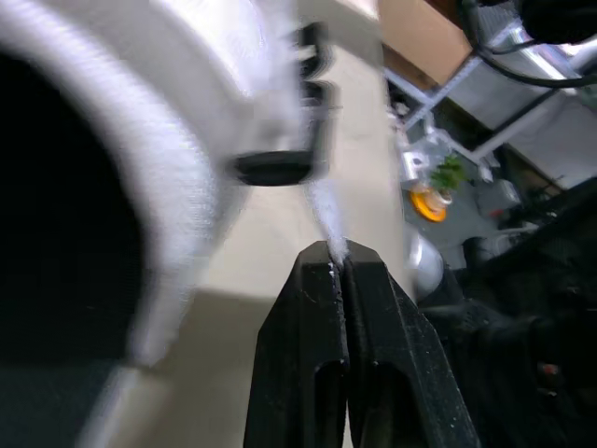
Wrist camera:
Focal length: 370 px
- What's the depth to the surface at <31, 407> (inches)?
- Looks like 2.8 in.
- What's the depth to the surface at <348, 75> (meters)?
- About 0.223 m.
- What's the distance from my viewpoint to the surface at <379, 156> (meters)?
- It's about 0.196 m away.
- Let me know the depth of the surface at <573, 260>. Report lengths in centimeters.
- Roughly 43.4 cm from the viewpoint.
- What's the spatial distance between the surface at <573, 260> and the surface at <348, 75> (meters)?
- Looks like 0.389 m.
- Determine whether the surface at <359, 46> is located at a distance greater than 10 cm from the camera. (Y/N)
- Y.
